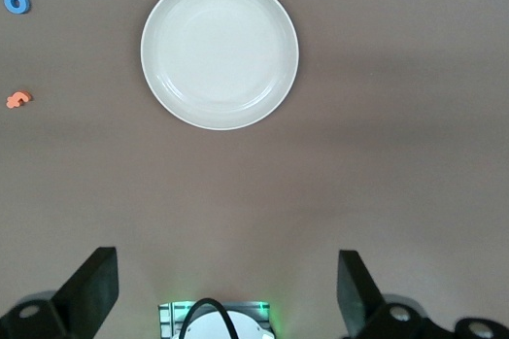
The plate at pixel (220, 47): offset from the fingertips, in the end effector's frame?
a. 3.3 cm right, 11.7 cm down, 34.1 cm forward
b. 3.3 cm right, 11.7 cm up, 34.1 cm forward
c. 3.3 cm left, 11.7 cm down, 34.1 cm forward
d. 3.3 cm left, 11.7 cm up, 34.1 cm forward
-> d. 3.3 cm left, 11.7 cm up, 34.1 cm forward
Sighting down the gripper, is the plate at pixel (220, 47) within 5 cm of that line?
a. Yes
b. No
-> b. No
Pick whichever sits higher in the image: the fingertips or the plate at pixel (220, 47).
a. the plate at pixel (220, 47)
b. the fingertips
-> a. the plate at pixel (220, 47)
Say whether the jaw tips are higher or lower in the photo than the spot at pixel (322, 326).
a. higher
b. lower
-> a. higher
